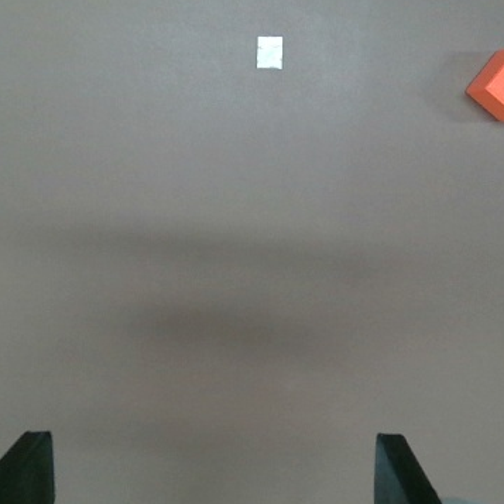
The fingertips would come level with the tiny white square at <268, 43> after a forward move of 380 mm.
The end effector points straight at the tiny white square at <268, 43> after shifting 28 mm to the right and 218 mm up.
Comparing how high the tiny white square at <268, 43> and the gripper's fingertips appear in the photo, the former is higher.
